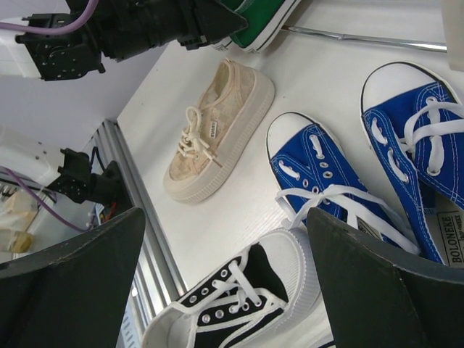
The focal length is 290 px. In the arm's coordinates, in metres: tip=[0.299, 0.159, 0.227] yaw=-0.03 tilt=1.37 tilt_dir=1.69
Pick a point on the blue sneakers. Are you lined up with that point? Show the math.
Blue sneakers: pixel (319, 167)
Spot straight below the gripper: (345, 265)
Offset right in the picture ≈ 0.006 m, ignoring height (the point only appears left of the landing spot because of the viewpoint)
Offset up in the picture ≈ 0.090 m
Picture right, in the arm's axes = (cos(yaw), sin(yaw)) = (cos(-0.03), sin(-0.03)) = (1.000, -0.030)
Picture up, in the arm's axes = (-sin(yaw), cos(yaw)) = (0.030, 1.000)
Move = offset right × picture right + offset up × picture up = 0.006 × (1.000, -0.030) + 0.090 × (0.030, 1.000) = (0.009, 0.090) m
Target = tip + move = (0.299, 0.159) + (0.009, 0.090) = (0.308, 0.249) m
Distance to move = √(0.009² + 0.090²) = 0.090 m
Lined up (within 0.02 m)? 0.090 ≥ 0.02, so no
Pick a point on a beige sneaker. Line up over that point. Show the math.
Beige sneaker: pixel (217, 130)
Spot straight below the gripper: (345, 265)
Offset right in the picture ≈ -0.138 m
Offset up in the picture ≈ 0.199 m
Picture right, in the arm's axes = (cos(yaw), sin(yaw)) = (cos(-0.03), sin(-0.03)) = (1.000, -0.030)
Picture up, in the arm's axes = (-sin(yaw), cos(yaw)) = (0.030, 1.000)
Move = offset right × picture right + offset up × picture up = -0.138 × (1.000, -0.030) + 0.199 × (0.030, 1.000) = (-0.132, 0.203) m
Target = tip + move = (0.299, 0.159) + (-0.132, 0.203) = (0.167, 0.362) m
Distance to move = √((-0.132)² + 0.203²) = 0.242 m
Lined up to begin with (within 0.02 m)? 0.242 ≥ 0.02, so no
